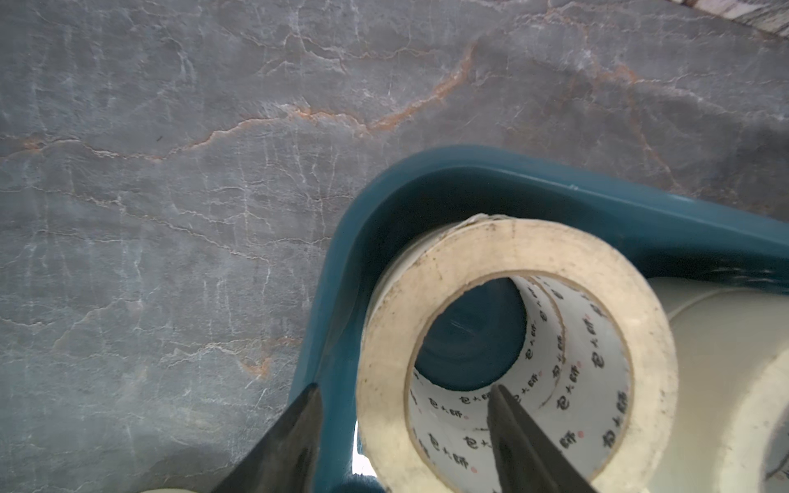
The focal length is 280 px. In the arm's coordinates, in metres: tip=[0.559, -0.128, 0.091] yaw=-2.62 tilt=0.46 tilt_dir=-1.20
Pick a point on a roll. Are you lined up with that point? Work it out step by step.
Roll: pixel (590, 377)
Going straight down, the gripper lands at: (401, 398)
Error right in the picture ≈ 0.077 m
Error up in the picture ≈ -0.002 m
Picture right, in the arm's axes = (cos(yaw), sin(yaw)) = (cos(-2.62), sin(-2.62)) = (-0.867, -0.498)
Picture up, in the arm's axes = (-sin(yaw), cos(yaw)) = (0.498, -0.867)
Move = error right · picture right + error up · picture up = 0.077 · (-0.867, -0.498) + (-0.002) · (0.498, -0.867) = (-0.068, -0.037) m
New position = tip + move = (0.559, -0.128) + (-0.068, -0.037) = (0.491, -0.165) m
Length of the move = √((-0.068)² + (-0.037)²) = 0.077 m
Lined up (within 0.02 m)? 0.077 ≥ 0.02, so no
